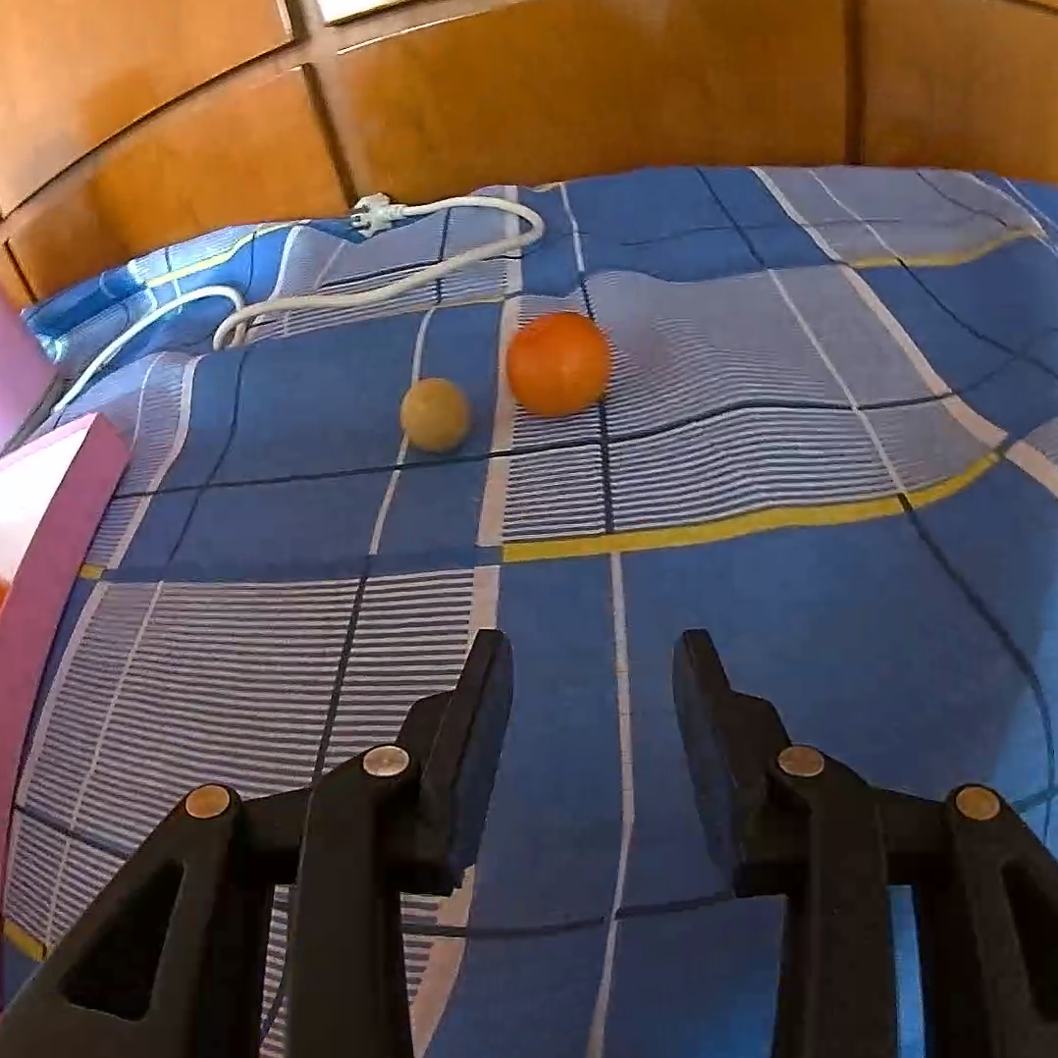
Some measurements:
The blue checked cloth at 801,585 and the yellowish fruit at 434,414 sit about 14 cm from each other.
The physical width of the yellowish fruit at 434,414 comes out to 3 cm.
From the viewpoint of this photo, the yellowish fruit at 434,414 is 21 cm away.
